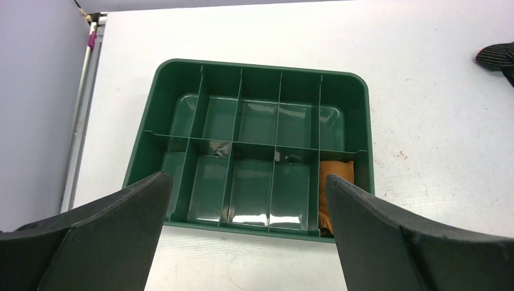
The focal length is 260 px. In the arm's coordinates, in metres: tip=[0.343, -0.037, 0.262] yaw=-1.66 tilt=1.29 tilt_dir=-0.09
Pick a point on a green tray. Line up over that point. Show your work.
Green tray: pixel (243, 125)
Spot straight below the gripper: (251, 228)
Gap right in the picture ~ -0.017 m
Gap up in the picture ~ 0.166 m
Picture right, in the arm's axes = (cos(yaw), sin(yaw)) = (cos(-1.66), sin(-1.66)) = (-0.089, -0.996)
Picture up, in the arm's axes = (-sin(yaw), cos(yaw)) = (0.996, -0.089)
Move = gap right * picture right + gap up * picture up = -0.017 * (-0.089, -0.996) + 0.166 * (0.996, -0.089) = (0.167, 0.002) m
New position = tip + move = (0.343, -0.037) + (0.167, 0.002) = (0.510, -0.035) m
Distance to move = sqrt(0.167**2 + 0.002**2) = 0.167 m
Lined up before moving (within 0.02 m)? 0.167 >= 0.02, so no
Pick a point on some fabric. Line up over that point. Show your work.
Fabric: pixel (331, 167)
Spot straight below the gripper: (251, 228)
Gap right in the picture ~ 0.110 m
Gap up in the picture ~ 0.079 m
Picture right, in the arm's axes = (cos(yaw), sin(yaw)) = (cos(-1.66), sin(-1.66)) = (-0.089, -0.996)
Picture up, in the arm's axes = (-sin(yaw), cos(yaw)) = (0.996, -0.089)
Move = gap right * picture right + gap up * picture up = 0.110 * (-0.089, -0.996) + 0.079 * (0.996, -0.089) = (0.069, -0.117) m
New position = tip + move = (0.343, -0.037) + (0.069, -0.117) = (0.412, -0.154) m
Distance to move = sqrt(0.069**2 + (-0.117)**2) = 0.136 m
Lined up before moving (within 0.02 m)? 0.136 >= 0.02, so no
